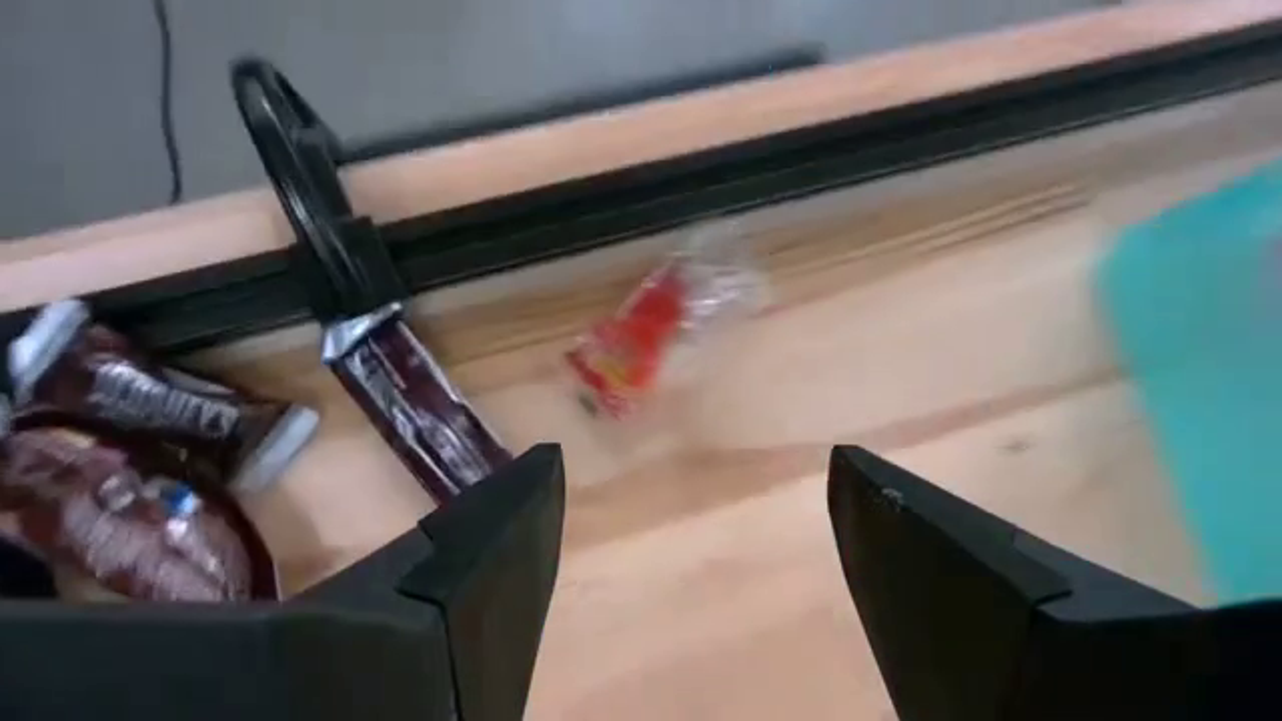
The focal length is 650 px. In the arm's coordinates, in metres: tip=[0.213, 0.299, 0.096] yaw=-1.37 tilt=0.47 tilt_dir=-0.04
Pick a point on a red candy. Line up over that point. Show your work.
Red candy: at (637, 339)
Spot straight below the gripper: (637, 458)
Error right in the image: about 0.000 m
Error up in the image: about 0.040 m
Image right, in the arm's axes = (cos(yaw), sin(yaw)) = (cos(-1.37), sin(-1.37)) = (0.199, -0.980)
Image up, in the arm's axes = (-sin(yaw), cos(yaw)) = (0.980, 0.199)
Move = error right * image right + error up * image up = 0.000 * (0.199, -0.980) + 0.040 * (0.980, 0.199) = (0.039, 0.008) m
Target = tip + move = (0.213, 0.299) + (0.039, 0.008) = (0.252, 0.307) m
Distance to move = sqrt(0.039^2 + 0.008^2) = 0.040 m
Lined up to begin with (within 0.02 m)? 0.040 >= 0.02, so no
